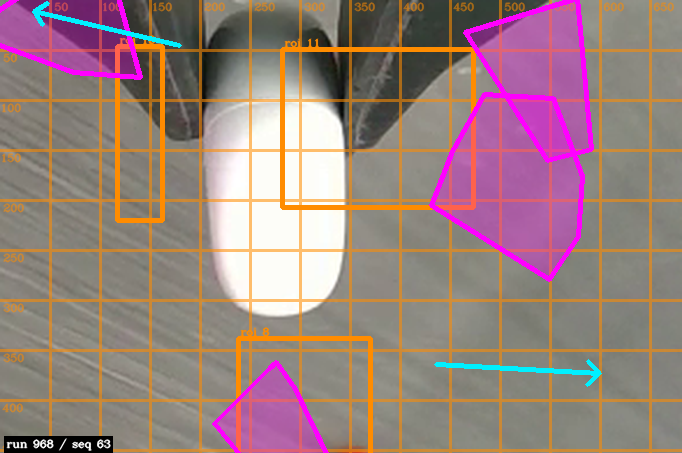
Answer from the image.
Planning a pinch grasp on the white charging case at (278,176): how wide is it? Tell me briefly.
roughly 21 mm

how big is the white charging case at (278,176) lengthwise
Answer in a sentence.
I'd guess 47 mm.

